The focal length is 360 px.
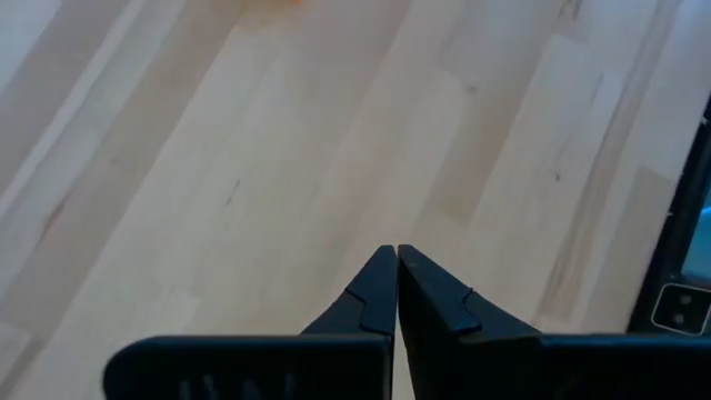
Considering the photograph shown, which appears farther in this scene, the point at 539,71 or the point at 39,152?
the point at 539,71

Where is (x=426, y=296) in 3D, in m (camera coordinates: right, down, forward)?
(0.013, 0.019, 0.072)

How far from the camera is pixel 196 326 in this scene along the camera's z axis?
0.307 m

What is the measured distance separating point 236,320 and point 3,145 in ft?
0.816

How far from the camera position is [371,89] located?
1.135 ft

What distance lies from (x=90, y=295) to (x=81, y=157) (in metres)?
0.119

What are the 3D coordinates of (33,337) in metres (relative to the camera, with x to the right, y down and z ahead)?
(-0.267, 0.110, 0.293)

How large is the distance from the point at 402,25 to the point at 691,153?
33.5 centimetres

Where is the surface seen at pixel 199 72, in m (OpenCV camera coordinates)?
(-0.147, -0.121, 0.329)

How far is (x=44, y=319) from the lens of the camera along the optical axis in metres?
0.295

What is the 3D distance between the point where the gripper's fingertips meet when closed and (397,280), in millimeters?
24

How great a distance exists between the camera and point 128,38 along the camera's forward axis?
0.325m

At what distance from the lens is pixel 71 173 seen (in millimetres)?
308

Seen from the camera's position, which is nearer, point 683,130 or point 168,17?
point 168,17

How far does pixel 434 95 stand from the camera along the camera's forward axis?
1.157 feet

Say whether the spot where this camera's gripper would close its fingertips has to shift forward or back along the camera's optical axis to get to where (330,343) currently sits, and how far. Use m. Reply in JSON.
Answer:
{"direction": "back", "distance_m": 0.074}

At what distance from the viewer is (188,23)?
1.092 ft

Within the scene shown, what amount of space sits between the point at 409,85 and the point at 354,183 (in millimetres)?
112

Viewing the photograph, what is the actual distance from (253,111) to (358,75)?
105mm

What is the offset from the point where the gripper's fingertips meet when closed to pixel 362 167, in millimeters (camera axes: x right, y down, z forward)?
(-7, -53, 228)

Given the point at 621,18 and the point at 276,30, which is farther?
the point at 621,18

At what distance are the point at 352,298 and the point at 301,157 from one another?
0.273 metres

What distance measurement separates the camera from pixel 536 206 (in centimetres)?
35.2

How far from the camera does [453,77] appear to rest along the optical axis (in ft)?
1.171

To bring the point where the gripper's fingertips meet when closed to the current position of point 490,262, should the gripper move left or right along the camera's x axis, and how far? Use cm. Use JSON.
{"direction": "right", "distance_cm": 11.5}
